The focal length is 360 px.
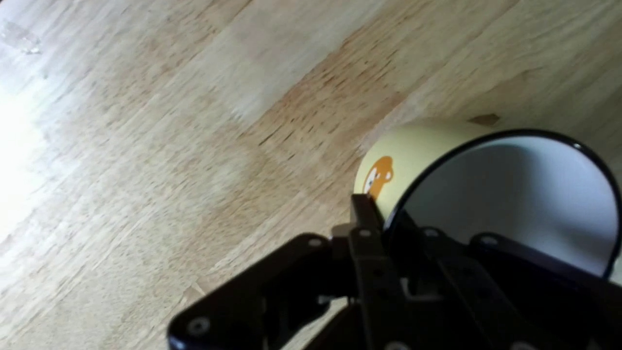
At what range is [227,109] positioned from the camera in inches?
8.48

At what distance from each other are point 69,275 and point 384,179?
0.21 meters

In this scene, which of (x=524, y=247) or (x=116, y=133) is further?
(x=116, y=133)

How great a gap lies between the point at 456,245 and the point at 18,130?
0.24m

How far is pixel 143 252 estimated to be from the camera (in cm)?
23.3

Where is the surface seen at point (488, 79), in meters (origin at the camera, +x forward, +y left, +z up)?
(0.222, -0.109, 0.061)

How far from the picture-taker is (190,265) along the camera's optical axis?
0.24 metres

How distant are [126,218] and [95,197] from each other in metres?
0.02

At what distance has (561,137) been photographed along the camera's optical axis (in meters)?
0.14

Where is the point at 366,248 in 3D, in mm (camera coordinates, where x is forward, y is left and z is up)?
(118, -18, -24)

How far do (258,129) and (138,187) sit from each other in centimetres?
8.4

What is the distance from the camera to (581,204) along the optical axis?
15.0 centimetres

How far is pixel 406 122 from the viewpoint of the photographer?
0.737ft

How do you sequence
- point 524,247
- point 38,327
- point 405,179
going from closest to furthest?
point 524,247 < point 405,179 < point 38,327

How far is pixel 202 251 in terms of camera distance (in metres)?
0.24

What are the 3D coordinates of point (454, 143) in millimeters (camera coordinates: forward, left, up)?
(133, -53, 12)

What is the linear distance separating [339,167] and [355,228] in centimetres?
10.0

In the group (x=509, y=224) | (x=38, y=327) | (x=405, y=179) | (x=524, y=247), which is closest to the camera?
(x=524, y=247)

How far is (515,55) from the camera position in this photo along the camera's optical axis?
220mm

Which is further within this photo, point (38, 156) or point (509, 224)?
point (38, 156)

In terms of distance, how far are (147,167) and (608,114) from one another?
0.975ft

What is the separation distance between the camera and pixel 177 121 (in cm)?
21.5
